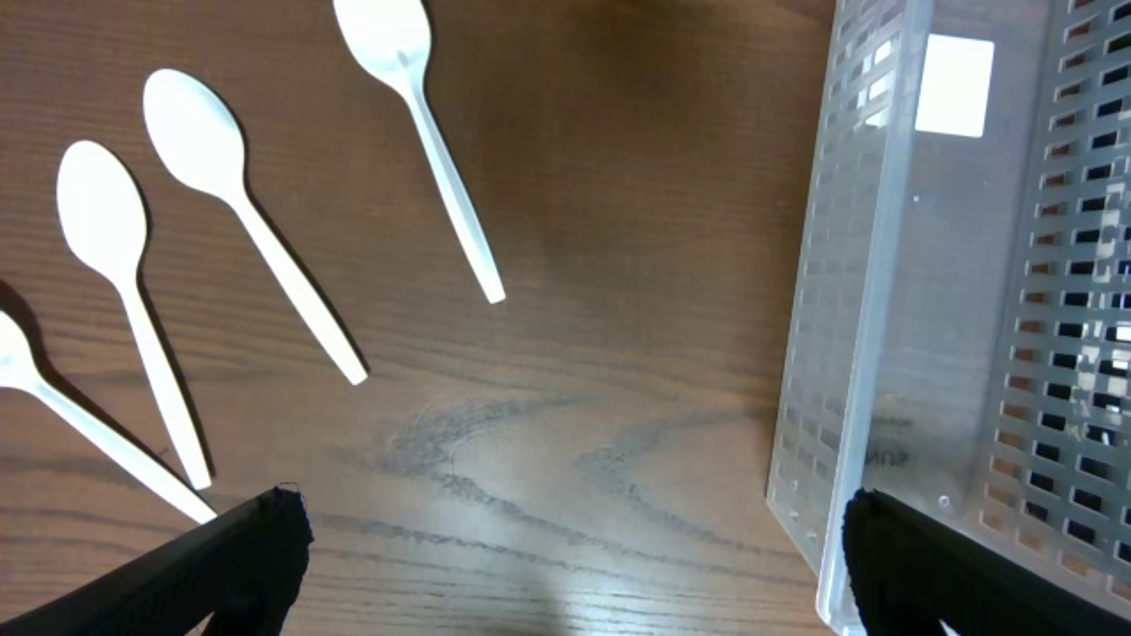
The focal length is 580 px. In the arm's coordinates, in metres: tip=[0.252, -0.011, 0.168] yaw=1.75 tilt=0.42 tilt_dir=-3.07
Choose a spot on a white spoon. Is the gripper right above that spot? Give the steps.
White spoon: at (96, 191)
Spot straight below the gripper: (548, 373)
Error right in the picture ≈ -0.209 m
Error up in the picture ≈ 0.082 m
Picture right, in the arm's axes = (cos(yaw), sin(yaw)) = (cos(1.75), sin(1.75)) = (-0.178, 0.984)
Picture up, in the arm's axes = (-sin(yaw), cos(yaw)) = (-0.984, -0.178)
Move = error right × picture right + error up × picture up = -0.209 × (-0.178, 0.984) + 0.082 × (-0.984, -0.178) = (-0.043, -0.220) m
Target = tip + move = (0.252, -0.011) + (-0.043, -0.220) = (0.209, -0.231) m
Distance to move = √((-0.043)² + (-0.220)²) = 0.224 m
Lined up (within 0.02 m)? 0.224 ≥ 0.02, so no
